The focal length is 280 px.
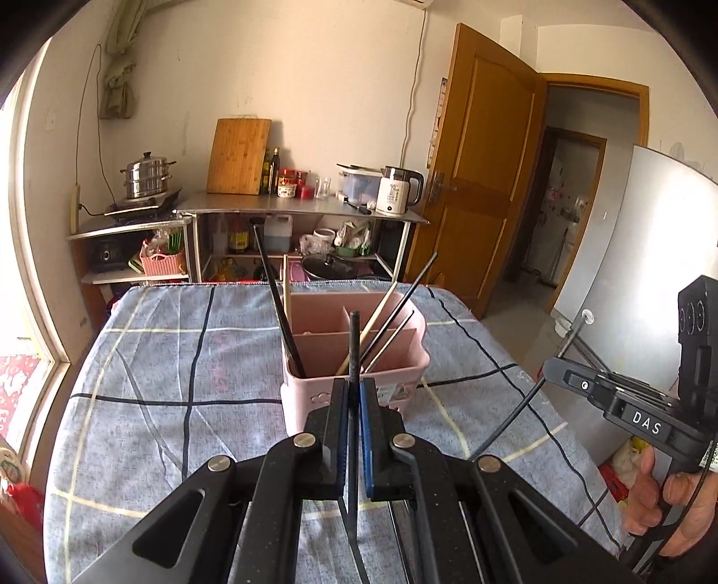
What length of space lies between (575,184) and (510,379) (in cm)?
370.7

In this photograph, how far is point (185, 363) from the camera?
0.346 m

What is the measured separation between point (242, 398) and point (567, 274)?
3022 millimetres

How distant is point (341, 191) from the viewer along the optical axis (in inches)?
60.43

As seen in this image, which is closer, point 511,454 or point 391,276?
point 511,454

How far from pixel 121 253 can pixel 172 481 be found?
136.7cm

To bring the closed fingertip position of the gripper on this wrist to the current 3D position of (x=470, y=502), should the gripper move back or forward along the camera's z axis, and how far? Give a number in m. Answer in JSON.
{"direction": "back", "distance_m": 0.069}

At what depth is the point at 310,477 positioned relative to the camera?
0.069 meters

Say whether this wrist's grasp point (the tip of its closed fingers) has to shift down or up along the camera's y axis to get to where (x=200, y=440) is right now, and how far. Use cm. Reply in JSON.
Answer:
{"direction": "down", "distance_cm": 11.0}

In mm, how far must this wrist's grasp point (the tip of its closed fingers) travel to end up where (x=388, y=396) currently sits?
174

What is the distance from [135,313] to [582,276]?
122.35 inches

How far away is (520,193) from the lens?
1481 mm

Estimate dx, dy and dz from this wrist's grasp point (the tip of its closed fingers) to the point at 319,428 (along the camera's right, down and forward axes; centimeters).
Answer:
(-1.2, 0.4, -4.3)

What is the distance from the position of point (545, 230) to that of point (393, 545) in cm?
385.2

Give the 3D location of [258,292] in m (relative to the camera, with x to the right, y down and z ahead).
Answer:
(-0.198, -0.045, 0.535)

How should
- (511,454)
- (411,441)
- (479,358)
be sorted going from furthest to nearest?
(479,358), (511,454), (411,441)

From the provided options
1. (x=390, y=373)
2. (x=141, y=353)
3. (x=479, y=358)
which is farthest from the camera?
(x=479, y=358)

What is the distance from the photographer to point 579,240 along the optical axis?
1998 millimetres

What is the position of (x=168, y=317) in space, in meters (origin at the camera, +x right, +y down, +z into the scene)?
(-0.342, 0.006, 0.419)

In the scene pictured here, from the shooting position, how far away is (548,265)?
3.196 metres

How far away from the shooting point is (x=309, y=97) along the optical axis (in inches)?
46.57

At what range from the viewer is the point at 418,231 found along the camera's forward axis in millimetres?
1457

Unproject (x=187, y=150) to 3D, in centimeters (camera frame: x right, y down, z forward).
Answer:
(-95.2, -92.6, 113.9)

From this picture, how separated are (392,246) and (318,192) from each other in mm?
516

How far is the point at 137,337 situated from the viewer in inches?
14.20

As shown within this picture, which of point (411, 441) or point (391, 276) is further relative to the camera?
point (391, 276)

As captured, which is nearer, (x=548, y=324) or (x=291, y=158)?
(x=291, y=158)
